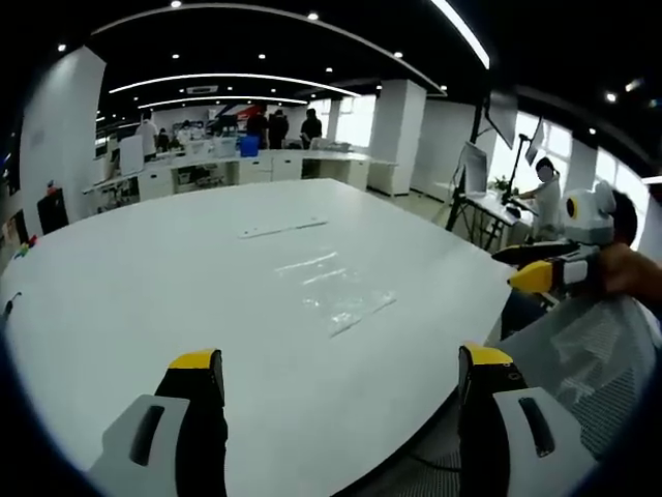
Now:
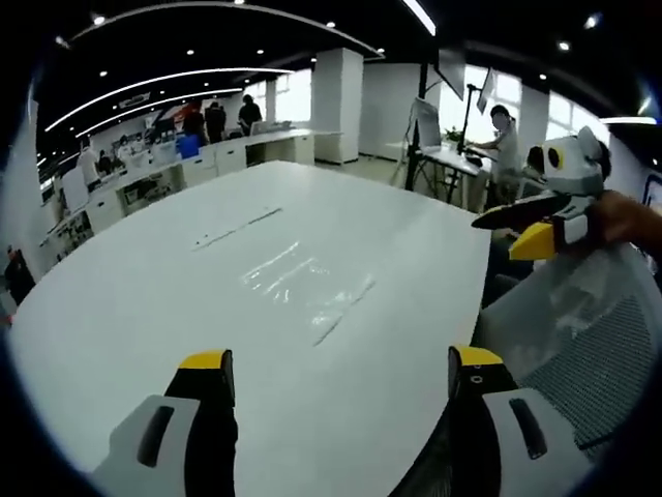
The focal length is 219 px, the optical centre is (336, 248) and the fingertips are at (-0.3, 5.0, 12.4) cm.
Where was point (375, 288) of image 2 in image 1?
[396, 304]
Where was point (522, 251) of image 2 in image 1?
[521, 282]
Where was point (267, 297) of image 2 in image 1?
[296, 291]
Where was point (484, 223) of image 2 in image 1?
[501, 257]
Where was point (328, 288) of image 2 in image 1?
[353, 296]
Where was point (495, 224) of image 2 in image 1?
[510, 260]
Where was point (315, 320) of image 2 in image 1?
[335, 320]
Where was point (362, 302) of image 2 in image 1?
[381, 314]
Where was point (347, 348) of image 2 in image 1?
[356, 349]
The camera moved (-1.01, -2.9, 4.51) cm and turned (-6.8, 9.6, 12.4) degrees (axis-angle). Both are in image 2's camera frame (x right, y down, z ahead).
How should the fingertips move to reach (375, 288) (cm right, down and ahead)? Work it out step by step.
In image 1: (396, 304)
Lens distortion: too large to triangulate
Estimated depth ≈ 38.2 cm
Right of the camera ≈ 7.0 cm
Down from the camera ≈ 7.1 cm
From the fingertips = (right, down, depth) - fingertips = (7.0, 7.1, 38.2) - (-0.3, 5.0, 12.4) = (7.3, 2.1, 25.8) cm
Between the fingers? no
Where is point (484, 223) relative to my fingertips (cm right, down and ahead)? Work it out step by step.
In image 1: (501, 257)
Lens distortion: too large to triangulate
Estimated depth ≈ 23.8 cm
Right of the camera ≈ 19.4 cm
Down from the camera ≈ -3.3 cm
From the fingertips = (right, down, depth) - fingertips = (19.4, -3.3, 23.8) - (-0.3, 5.0, 12.4) = (19.7, -8.3, 11.4) cm
Between the fingers? no
